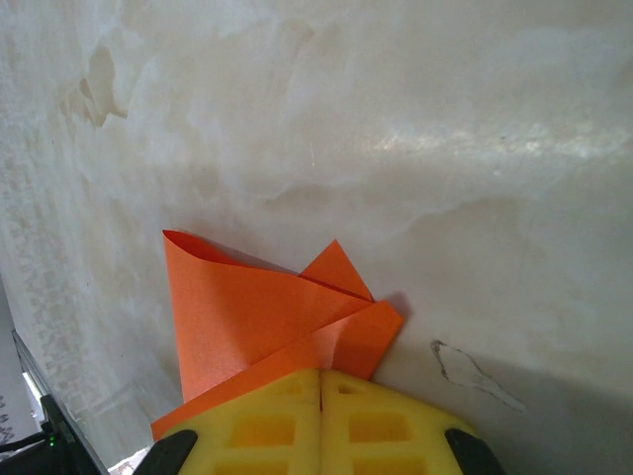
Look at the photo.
Estimate the camera's range to the point at <462, 300>. -> The distance between the lens and the point at <462, 300> is 64 mm.
From where the camera is, is the point at <288, 71> the more distant one compared to the orange paper at <267, 317>? -> No
For this image, is the camera closer to the point at <91, 28> or not, when compared with the point at <317, 37>? -> No
